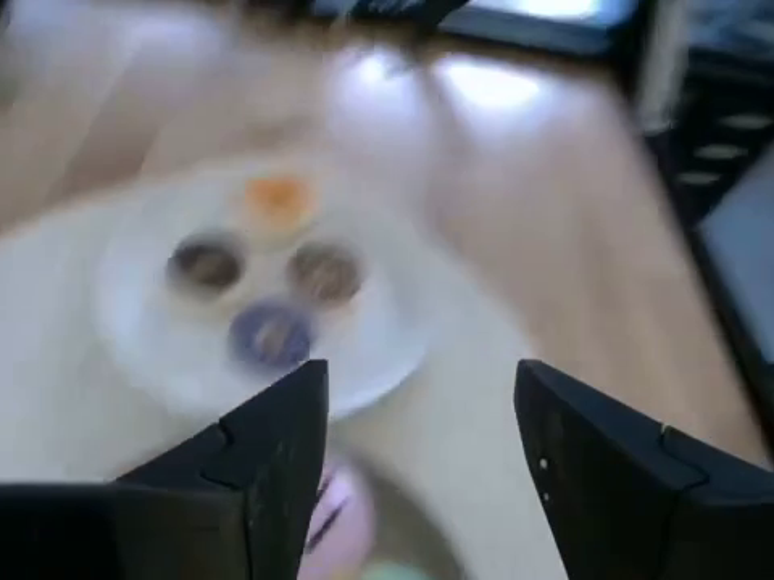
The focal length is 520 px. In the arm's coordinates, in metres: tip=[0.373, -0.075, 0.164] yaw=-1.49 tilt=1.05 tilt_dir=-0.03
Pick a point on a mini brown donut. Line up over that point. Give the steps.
Mini brown donut: at (326, 276)
Where the gripper would land: (351, 533)
Offset right in the picture ≈ -0.015 m
Offset up in the picture ≈ 0.154 m
Picture right, in the arm's axes = (cos(yaw), sin(yaw)) = (cos(-1.49), sin(-1.49)) = (0.081, -0.997)
Picture up, in the arm's axes = (-sin(yaw), cos(yaw)) = (0.997, 0.081)
Move = offset right × picture right + offset up × picture up = -0.015 × (0.081, -0.997) + 0.154 × (0.997, 0.081) = (0.152, 0.027) m
New position = tip + move = (0.373, -0.075) + (0.152, 0.027) = (0.525, -0.048) m
Distance to move = √(0.152² + 0.027²) = 0.154 m
Lined up to begin with (within 0.02 m)? 0.154 ≥ 0.02, so no
